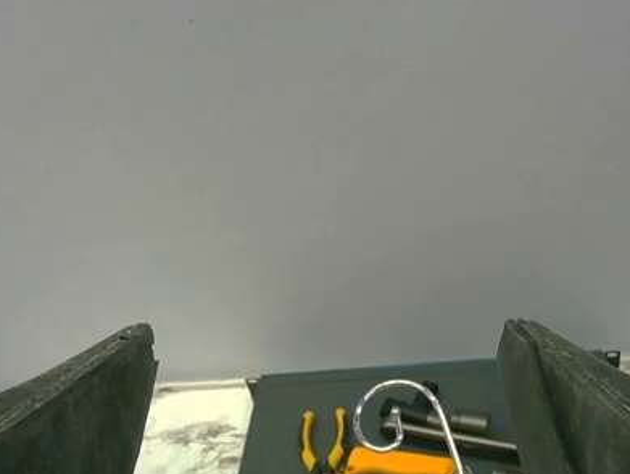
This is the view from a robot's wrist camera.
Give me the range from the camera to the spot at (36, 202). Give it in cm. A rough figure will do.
78 centimeters
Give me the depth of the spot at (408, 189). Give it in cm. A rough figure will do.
70 centimeters
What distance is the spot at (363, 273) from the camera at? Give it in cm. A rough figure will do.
78 centimeters
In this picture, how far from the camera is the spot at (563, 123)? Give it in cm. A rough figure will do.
63 centimeters
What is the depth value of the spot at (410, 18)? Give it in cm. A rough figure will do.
60 centimeters
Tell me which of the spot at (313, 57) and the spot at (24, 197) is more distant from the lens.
the spot at (24, 197)
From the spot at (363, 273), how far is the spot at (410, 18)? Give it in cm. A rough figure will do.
31 centimeters
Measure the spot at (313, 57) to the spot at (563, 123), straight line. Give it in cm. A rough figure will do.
26 centimeters
